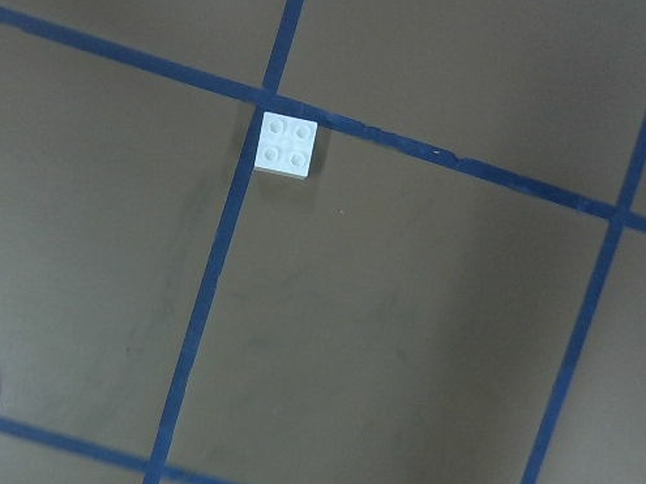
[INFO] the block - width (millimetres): 31
